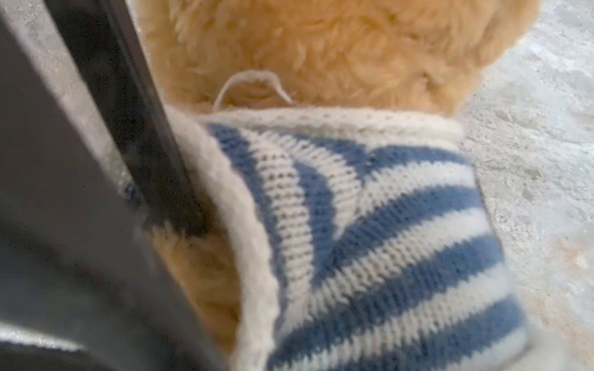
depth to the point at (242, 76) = 10.5 cm.
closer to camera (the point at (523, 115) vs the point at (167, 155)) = The point at (167, 155).
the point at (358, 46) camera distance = 10.6 cm.
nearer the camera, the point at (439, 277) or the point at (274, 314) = The point at (274, 314).
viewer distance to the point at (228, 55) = 10.7 cm.
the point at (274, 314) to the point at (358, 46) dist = 6.3 cm.
